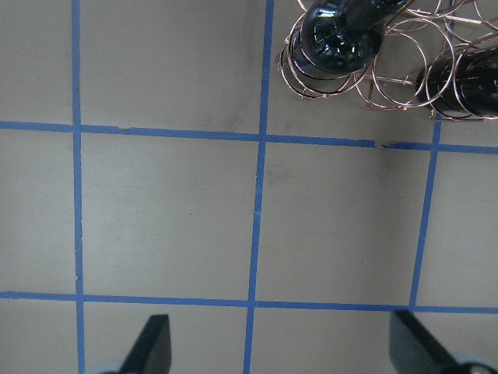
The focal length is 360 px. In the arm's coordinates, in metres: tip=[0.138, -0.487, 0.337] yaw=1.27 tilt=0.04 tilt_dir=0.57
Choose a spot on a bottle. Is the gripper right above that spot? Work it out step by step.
Bottle: at (341, 33)
Where the gripper would land: (253, 201)
Gap right in the picture ≈ 0.065 m
Gap up in the picture ≈ 0.164 m
Picture right, in the arm's axes = (cos(yaw), sin(yaw)) = (cos(1.27), sin(1.27)) = (0.296, 0.955)
Picture up, in the arm's axes = (-sin(yaw), cos(yaw)) = (-0.955, 0.296)
Move = gap right × picture right + gap up × picture up = 0.065 × (0.296, 0.955) + 0.164 × (-0.955, 0.296) = (-0.137, 0.111) m
Goal = tip + move = (0.138, -0.487) + (-0.137, 0.111) = (0.001, -0.376) m
Length of the move = √((-0.137)² + 0.111²) = 0.176 m
Lined up (within 0.02 m)? 0.176 ≥ 0.02, so no
